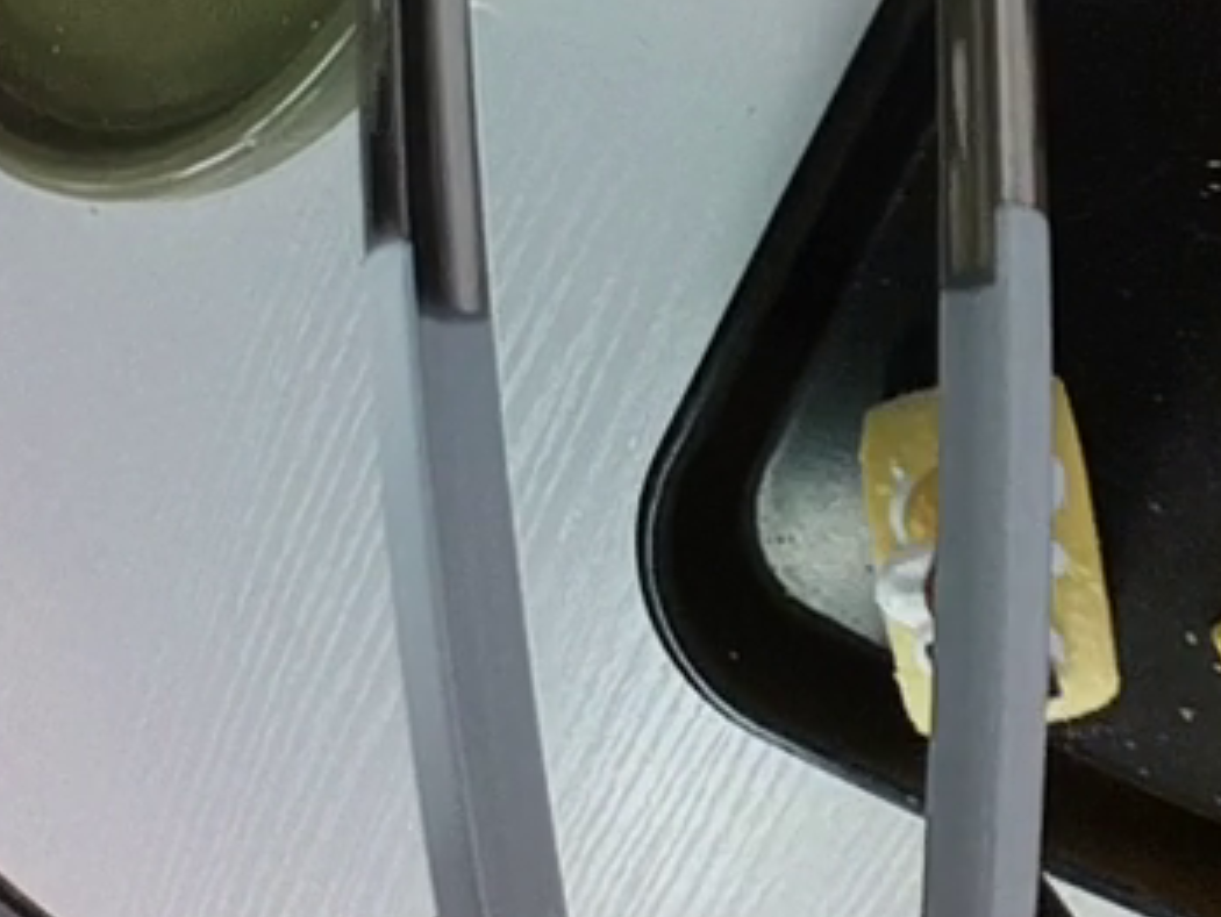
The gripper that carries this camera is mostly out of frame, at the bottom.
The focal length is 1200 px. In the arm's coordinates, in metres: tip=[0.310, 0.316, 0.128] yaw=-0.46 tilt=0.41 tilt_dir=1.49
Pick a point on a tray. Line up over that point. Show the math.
Tray: pixel (1170, 92)
Spot straight below the gripper: (860, 526)
Gap right in the picture ≈ 0.056 m
Gap up in the picture ≈ 0.079 m
Picture right, in the arm's axes = (cos(yaw), sin(yaw)) = (cos(-0.46), sin(-0.46)) = (0.896, -0.444)
Picture up, in the arm's axes = (-sin(yaw), cos(yaw)) = (0.444, 0.896)
Move = gap right * picture right + gap up * picture up = 0.056 * (0.896, -0.444) + 0.079 * (0.444, 0.896) = (0.085, 0.046) m
Target = tip + move = (0.310, 0.316) + (0.085, 0.046) = (0.395, 0.362) m
Length of the move = sqrt(0.085^2 + 0.046^2) = 0.097 m
Lined up to begin with (within 0.02 m)? 0.097 >= 0.02, so no
